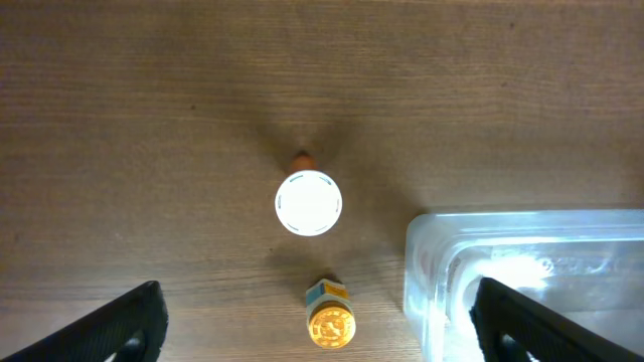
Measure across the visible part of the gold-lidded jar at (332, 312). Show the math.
Actual size ≈ 3.8 cm
Edge pixels: (306, 314), (352, 312)
Size in the image = √((352 - 306)² + (314 - 312)²) = 46 px
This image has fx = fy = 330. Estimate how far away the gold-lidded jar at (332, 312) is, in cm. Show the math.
Depth = focal length · actual size / size in the image = 330 · 3.8 / 46 = 27.3 cm
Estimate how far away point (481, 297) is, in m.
0.092
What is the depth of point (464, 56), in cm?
29.5
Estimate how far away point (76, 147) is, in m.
0.284
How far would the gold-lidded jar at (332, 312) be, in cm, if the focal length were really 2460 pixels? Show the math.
Depth = focal length · actual size / size in the image = 2460 · 3.8 / 46 = 203.2 cm
